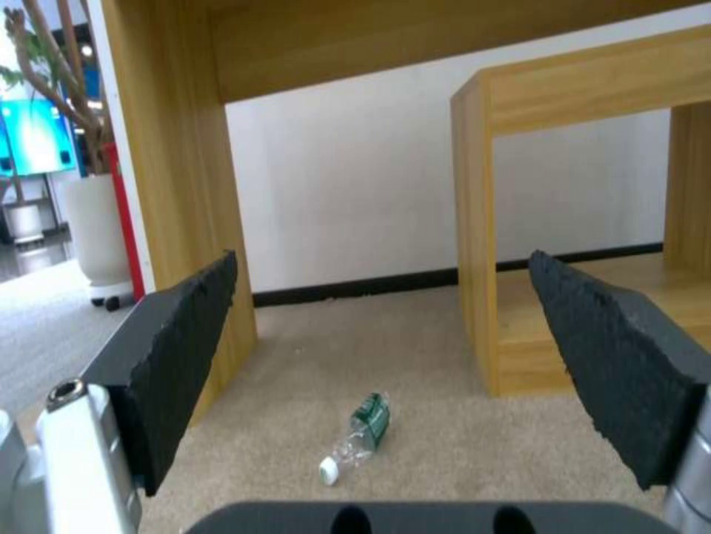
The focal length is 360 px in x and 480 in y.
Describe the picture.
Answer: A gripper with two dark fingers faces a plastic bottle lying on a beige carpeted floor, with wooden furniture around it and a white wall behind.
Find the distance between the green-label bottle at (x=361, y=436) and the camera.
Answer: The green-label bottle at (x=361, y=436) sits about 24.5 inches away.
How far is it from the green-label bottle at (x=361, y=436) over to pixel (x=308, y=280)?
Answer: Looks like 30.7 inches.
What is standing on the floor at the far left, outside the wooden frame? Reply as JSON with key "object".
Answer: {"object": "potted plant"}
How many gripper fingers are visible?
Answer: There are two gripper fingers visible.
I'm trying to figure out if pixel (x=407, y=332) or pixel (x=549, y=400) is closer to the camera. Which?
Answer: Pixel (x=549, y=400) is closer to the camera.
